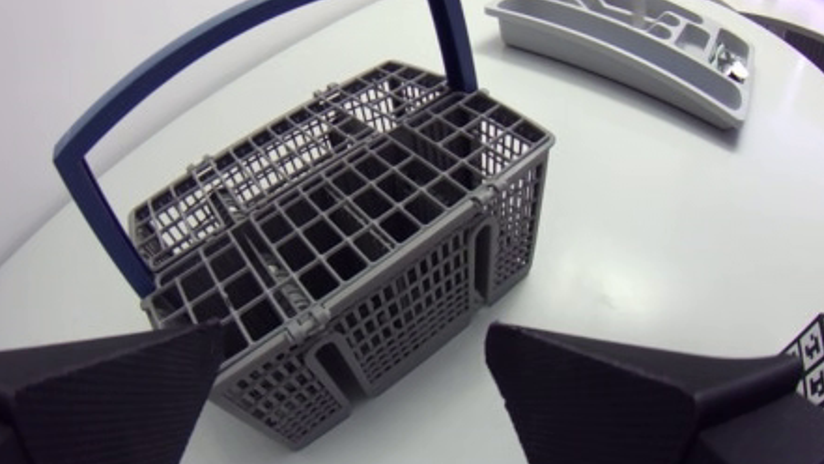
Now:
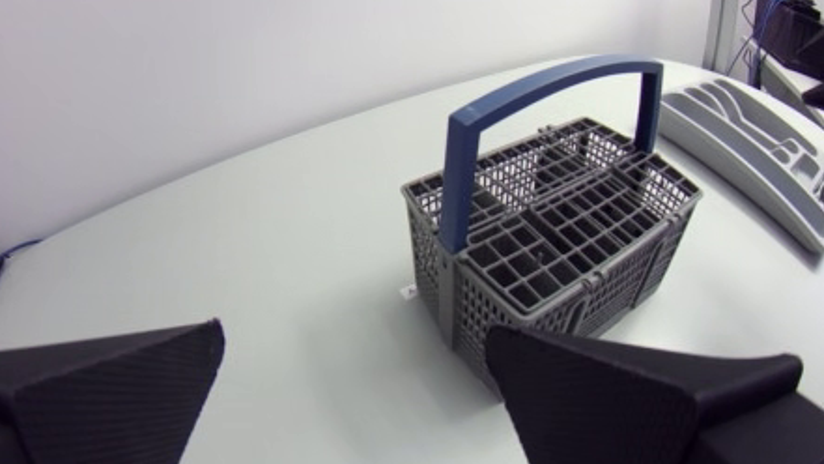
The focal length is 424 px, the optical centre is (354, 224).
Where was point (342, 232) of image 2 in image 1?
hidden
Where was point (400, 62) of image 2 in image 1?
hidden
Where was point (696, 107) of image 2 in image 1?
[545, 5]
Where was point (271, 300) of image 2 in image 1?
hidden
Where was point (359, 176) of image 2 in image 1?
hidden
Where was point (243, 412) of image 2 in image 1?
out of view
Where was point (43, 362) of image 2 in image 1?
on the gripper
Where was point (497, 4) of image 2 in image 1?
out of view
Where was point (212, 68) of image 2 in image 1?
[8, 130]
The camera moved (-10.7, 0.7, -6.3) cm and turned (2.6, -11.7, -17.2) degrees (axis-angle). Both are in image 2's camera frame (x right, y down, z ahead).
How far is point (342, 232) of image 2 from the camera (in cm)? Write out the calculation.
Same point in image 1: hidden, so can't triangulate
Depth ≈ 47.4 cm
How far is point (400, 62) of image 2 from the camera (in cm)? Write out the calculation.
Same point in image 1: hidden, so can't triangulate
Depth ≈ 68.7 cm
